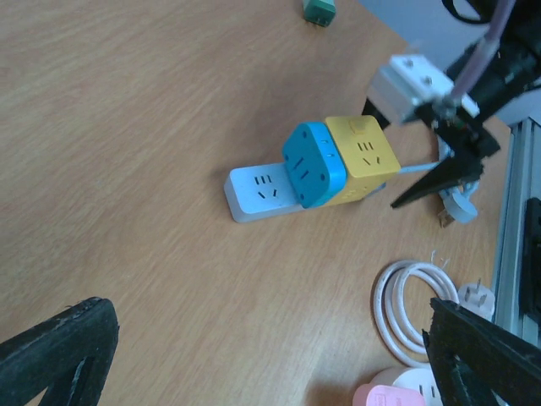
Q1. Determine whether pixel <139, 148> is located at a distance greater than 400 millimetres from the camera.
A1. Nope

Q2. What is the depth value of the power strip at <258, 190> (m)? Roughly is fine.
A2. 0.29 metres

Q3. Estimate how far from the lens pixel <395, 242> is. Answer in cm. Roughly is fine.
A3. 36 centimetres

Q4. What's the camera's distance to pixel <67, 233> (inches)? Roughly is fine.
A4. 10 inches

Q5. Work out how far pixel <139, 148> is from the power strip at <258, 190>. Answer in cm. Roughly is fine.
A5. 11 centimetres

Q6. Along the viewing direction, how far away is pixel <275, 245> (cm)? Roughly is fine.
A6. 30 centimetres

